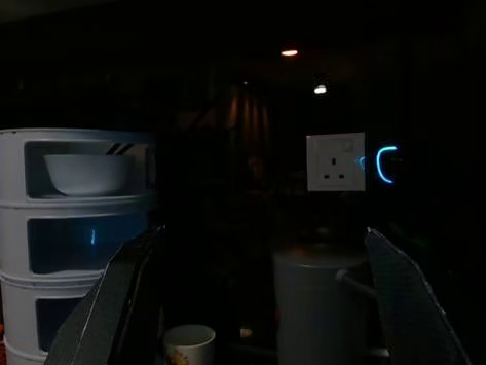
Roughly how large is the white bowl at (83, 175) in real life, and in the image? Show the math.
Actual size ≈ 10.3 cm
Opposite edges: (49, 175), (128, 175)
Size in pixels = 128 - 49 = 79 px
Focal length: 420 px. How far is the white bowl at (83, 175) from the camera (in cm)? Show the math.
Distance = focal length · actual size / size in pixels = 420 · 10.3 / 79 = 54.8 cm
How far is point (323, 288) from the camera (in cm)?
48.6
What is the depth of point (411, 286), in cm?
8.2
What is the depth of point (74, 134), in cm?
53.7
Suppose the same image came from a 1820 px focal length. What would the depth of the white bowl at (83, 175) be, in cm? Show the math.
Distance = focal length · actual size / size in pixels = 1820 · 10.3 / 79 = 237.3 cm
